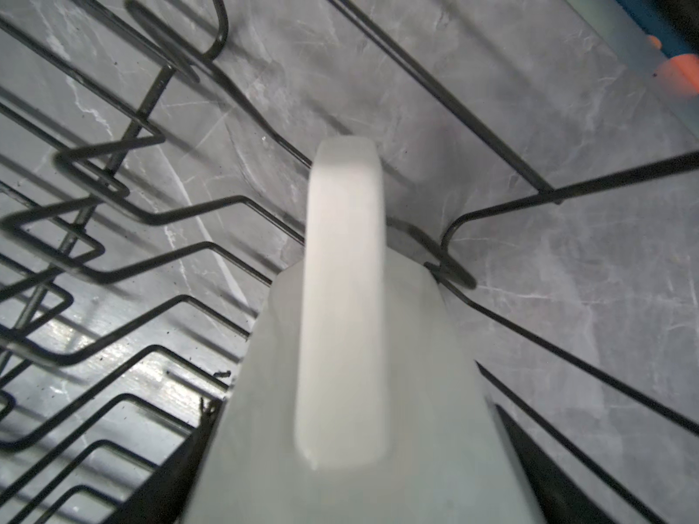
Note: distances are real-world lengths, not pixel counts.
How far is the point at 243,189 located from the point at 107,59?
0.078 metres

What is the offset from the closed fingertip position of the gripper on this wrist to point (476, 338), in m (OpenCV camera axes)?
(0.076, -0.004, 0.082)

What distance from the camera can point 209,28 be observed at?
0.134m

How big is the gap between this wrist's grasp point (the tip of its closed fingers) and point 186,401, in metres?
0.115

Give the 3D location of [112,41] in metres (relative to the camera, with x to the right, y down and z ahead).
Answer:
(-0.106, -0.093, 0.131)

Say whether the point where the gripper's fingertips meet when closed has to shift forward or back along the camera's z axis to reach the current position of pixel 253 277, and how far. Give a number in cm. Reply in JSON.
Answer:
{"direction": "forward", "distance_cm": 6.1}

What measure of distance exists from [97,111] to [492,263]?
0.213 meters

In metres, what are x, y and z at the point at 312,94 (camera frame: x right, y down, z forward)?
(-0.018, -0.078, 0.144)

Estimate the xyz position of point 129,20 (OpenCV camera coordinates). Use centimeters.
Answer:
(-9.9, -10.2, 13.0)

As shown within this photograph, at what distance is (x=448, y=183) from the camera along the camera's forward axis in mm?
159

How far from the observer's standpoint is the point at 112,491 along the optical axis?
6.5 centimetres

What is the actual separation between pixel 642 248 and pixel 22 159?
1.110ft

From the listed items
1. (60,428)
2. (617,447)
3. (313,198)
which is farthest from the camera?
(617,447)

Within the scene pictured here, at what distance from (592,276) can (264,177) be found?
20.2 centimetres

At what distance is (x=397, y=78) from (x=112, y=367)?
0.203 meters

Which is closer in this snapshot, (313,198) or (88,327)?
(313,198)

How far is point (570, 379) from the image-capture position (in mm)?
191

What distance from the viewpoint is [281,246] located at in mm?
155

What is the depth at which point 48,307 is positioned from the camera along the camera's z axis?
147 millimetres

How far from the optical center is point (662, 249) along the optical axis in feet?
0.598

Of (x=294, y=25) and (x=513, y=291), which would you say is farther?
(x=513, y=291)

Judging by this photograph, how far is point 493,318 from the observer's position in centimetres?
17.7

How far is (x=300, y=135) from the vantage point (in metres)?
0.147

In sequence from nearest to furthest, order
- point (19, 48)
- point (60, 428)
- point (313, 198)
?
point (313, 198), point (19, 48), point (60, 428)

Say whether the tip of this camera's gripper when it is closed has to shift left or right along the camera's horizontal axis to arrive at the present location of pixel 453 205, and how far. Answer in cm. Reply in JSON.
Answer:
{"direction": "right", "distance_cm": 5.7}

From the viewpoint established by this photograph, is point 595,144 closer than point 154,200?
No

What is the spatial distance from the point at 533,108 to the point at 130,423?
270 millimetres
